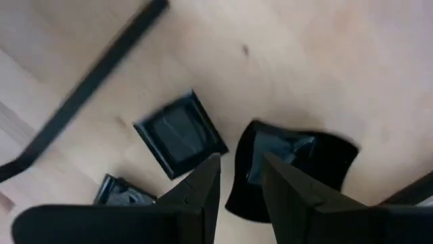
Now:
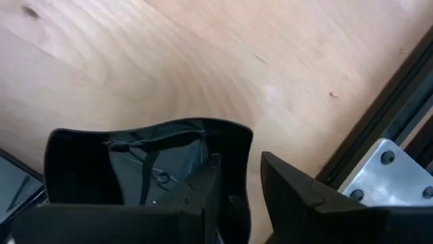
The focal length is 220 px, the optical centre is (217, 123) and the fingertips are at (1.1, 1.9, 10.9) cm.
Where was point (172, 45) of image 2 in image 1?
[315, 82]
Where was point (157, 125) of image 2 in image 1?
[300, 131]
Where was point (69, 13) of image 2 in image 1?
[265, 54]
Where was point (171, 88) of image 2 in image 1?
[305, 107]
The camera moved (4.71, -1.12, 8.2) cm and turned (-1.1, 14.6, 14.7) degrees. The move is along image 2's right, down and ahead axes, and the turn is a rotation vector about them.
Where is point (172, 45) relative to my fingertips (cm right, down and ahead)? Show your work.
Match in image 1: (315, 82)
Lens distortion: small
With the camera's turn undone = (315, 82) rotated by (1.1, -14.6, -14.7) degrees = (241, 65)
Disparity in x = 241 − 172 = 69 px
Pixels from centre = 241 − 217 = 24 px
Depth = (focal length × move right − pixels from centre × move ahead) / disparity = (220 × 4.71 − 24 × 8.2) / 69 = (1036.2 − 196.8) / 69 = 839.4 / 69 = 12.2 cm
Right of the camera = (x − centre x) × depth / focal length = (172 − 217) × 12.2 / 220 = -2.5 cm
Down from the camera = (y − centre y) × depth / focal length = (45 − 123) × 12.2 / 220 = -4.3 cm
From the fingertips = (right, down, depth) − fingertips = (-2.5, -4.3, 12.2) − (1.1, 1.9, 10.9) = (-3.6, -6.2, 1.3) cm
Would closing now pinch that exact spot? no
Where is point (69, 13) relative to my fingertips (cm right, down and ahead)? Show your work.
Match in image 1: (265, 54)
Lens distortion: small
With the camera's turn undone = (265, 54) rotated by (1.1, -14.6, -14.7) degrees = (190, 47)
Disparity in x = 190 − 69 = 121 px
Pixels from centre = 190 − 217 = -27 px
Depth = (focal length × move right − pixels from centre × move ahead) / disparity = (220 × 4.71 − (-27) × 8.2) / 121 = (1036.2 − (-221.4)) / 121 = 1257.6 / 121 = 10.4 cm
Right of the camera = (x − centre x) × depth / focal length = (69 − 217) × 10.4 / 220 = -7.0 cm
Down from the camera = (y − centre y) × depth / focal length = (13 − 123) × 10.4 / 220 = -5.2 cm
From the fingertips = (right, down, depth) − fingertips = (-7.0, -5.2, 10.4) − (1.1, 1.9, 10.9) = (-8.1, -7.1, -0.5) cm
Would closing now pinch that exact spot? no
